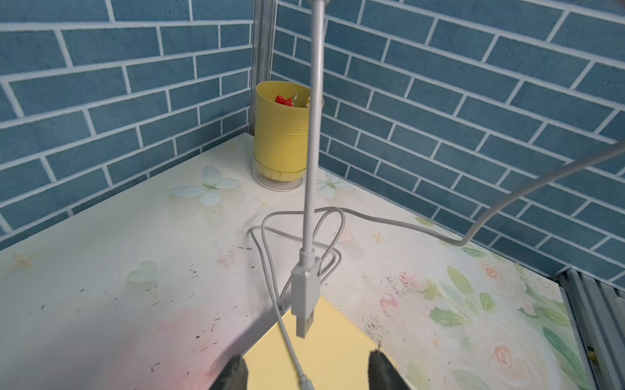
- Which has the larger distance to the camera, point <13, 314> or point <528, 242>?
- Point <528, 242> sits farther back.
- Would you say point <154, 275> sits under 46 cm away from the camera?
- yes
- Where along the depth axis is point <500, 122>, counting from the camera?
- Roughly 45.3 cm.
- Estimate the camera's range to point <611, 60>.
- Roughly 37.1 cm.
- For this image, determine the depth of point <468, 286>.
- Close to 41.5 cm.
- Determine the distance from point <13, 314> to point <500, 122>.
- I get 69.8 cm.
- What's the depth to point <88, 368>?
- 23.1 cm from the camera.
